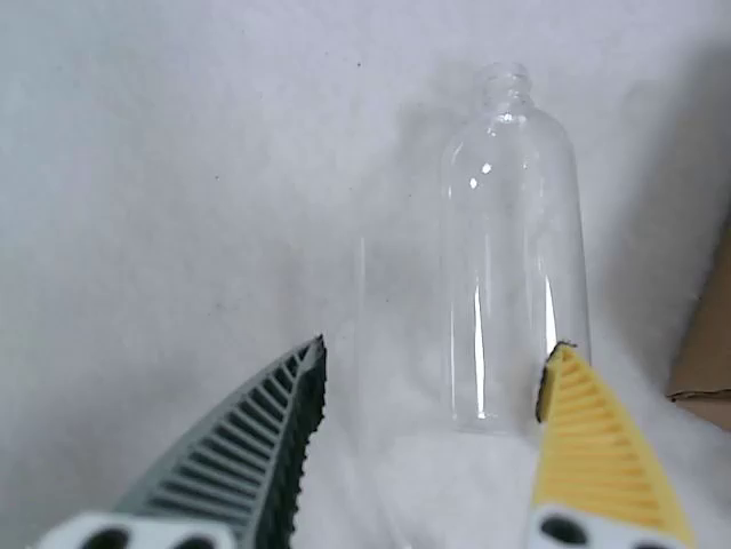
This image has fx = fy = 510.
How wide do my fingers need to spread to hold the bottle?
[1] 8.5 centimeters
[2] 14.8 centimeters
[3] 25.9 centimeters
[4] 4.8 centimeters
[4] 4.8 centimeters

